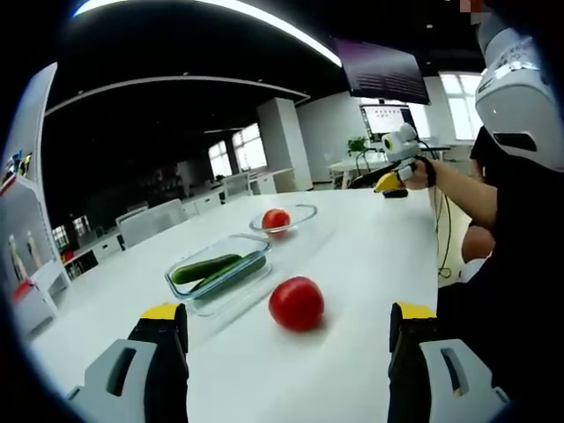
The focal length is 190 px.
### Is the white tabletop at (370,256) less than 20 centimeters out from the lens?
Nope.

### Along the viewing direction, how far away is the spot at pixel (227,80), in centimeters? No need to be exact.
255 centimeters.

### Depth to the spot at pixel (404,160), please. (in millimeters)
320 millimeters.

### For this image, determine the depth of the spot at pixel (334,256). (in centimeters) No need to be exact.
34 centimeters.

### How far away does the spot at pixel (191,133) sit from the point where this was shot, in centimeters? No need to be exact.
370 centimeters.

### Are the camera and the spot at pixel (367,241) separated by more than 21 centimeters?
Yep.

